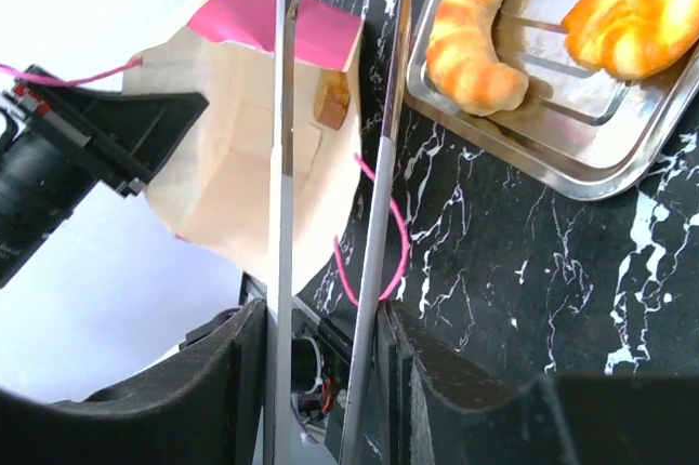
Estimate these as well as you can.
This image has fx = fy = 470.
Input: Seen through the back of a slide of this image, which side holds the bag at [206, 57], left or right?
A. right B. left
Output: A. right
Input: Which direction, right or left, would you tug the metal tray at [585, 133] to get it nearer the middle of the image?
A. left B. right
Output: A. left
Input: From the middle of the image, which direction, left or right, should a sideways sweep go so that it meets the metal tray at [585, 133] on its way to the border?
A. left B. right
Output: B. right
